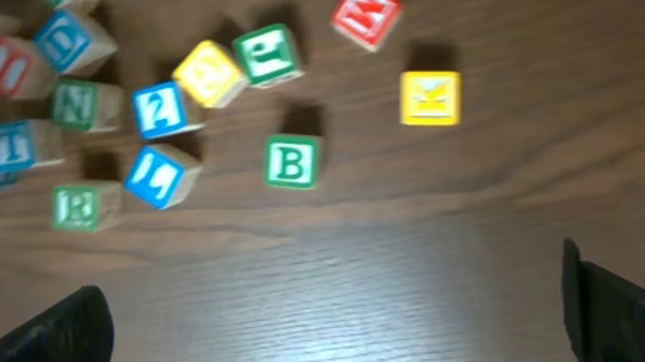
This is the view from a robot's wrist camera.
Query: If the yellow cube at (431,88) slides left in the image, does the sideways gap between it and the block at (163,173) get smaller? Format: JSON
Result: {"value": "yes"}
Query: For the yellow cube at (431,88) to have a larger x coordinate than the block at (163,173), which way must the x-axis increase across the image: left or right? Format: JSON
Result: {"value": "right"}
